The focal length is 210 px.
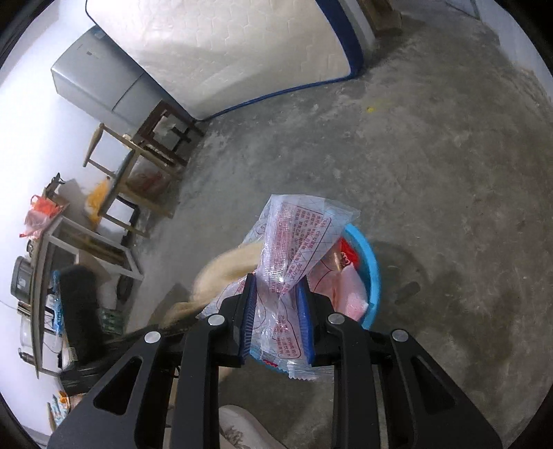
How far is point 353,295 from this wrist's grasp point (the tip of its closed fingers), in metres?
0.134

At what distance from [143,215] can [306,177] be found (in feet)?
4.826

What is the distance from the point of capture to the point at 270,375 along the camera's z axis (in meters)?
0.445

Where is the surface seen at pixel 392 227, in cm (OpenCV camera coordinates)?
(27.0, 0.2, 44.0)

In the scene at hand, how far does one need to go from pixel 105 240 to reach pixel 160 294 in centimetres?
98.6

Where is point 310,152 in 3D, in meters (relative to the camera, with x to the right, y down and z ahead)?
(0.119, -0.254, 0.699)

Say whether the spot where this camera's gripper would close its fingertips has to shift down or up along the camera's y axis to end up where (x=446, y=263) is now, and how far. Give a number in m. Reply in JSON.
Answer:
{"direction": "down", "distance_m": 0.040}

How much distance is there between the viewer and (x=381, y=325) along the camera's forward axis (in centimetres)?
36.5

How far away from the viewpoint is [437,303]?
1.029 feet

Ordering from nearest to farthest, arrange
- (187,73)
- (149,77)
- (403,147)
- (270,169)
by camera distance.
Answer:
(403,147) < (270,169) < (187,73) < (149,77)

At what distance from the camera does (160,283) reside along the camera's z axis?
928mm

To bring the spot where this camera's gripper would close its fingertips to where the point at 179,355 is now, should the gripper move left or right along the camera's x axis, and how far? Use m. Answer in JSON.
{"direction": "left", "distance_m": 0.037}

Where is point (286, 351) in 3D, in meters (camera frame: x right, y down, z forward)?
(0.006, 0.074, 0.111)

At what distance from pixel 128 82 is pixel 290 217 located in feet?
6.586

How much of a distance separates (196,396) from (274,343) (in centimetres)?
7.9

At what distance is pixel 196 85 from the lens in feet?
3.801

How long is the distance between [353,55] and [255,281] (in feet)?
3.304

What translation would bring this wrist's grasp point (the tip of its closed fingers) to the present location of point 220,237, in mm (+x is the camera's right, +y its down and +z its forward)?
(-208, 3, 657)

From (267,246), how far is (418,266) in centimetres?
40.2

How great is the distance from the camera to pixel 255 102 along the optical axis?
3.820ft

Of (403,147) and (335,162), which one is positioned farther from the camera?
(335,162)

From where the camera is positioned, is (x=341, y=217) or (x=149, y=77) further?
(x=149, y=77)

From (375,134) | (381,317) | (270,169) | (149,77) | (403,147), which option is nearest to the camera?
(381,317)

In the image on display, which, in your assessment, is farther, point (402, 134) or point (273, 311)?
point (402, 134)

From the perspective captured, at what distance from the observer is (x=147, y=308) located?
92.3cm

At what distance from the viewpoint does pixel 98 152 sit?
1.560 m

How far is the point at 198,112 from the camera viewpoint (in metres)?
1.472
